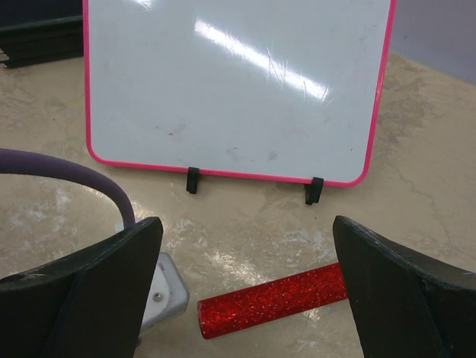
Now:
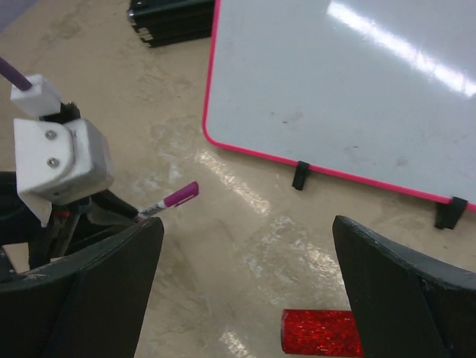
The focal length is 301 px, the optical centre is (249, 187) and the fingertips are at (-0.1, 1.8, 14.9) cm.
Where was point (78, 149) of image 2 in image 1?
out of view
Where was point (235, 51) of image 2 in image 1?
[111, 71]
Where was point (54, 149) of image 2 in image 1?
out of view
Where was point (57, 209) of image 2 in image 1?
out of view
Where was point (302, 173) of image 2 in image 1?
[194, 178]
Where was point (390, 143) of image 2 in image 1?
[261, 141]
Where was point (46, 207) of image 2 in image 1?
out of view
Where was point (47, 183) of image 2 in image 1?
out of view
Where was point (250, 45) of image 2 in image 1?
[125, 65]
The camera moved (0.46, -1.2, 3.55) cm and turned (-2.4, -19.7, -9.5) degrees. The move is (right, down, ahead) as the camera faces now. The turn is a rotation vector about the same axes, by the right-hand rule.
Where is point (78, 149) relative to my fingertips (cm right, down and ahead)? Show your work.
Same point in image 1: out of view, so can't triangulate
Depth by eye ≈ 18.1 cm
Right of the camera ≈ -10.5 cm
Down from the camera ≈ -2.3 cm
Offset = (right, down, depth) - fingertips = (-10.5, -2.3, 18.1) - (-0.1, 1.8, 14.9) = (-10.4, -4.1, 3.2) cm
Between the fingers? no
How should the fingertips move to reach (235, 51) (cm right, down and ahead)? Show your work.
Same point in image 1: (111, 71)
Lens distortion: small
Without the rotation = (111, 71) rotated by (2.4, 19.7, 9.5) degrees = (241, 54)
Parallax in x = 241 - 235 = 6 px, too small to triangulate
Depth by eye ≈ 34.0 cm
Right of the camera = (x - centre x) · depth / focal length = (235 - 249) · 34.0 / 301 = -1.6 cm
Down from the camera = (y - centre y) · depth / focal length = (51 - 187) · 34.0 / 301 = -15.4 cm
Offset = (right, down, depth) - fingertips = (-1.6, -15.4, 34.0) - (-0.1, 1.8, 14.9) = (-1.5, -17.2, 19.1) cm
Between the fingers? no
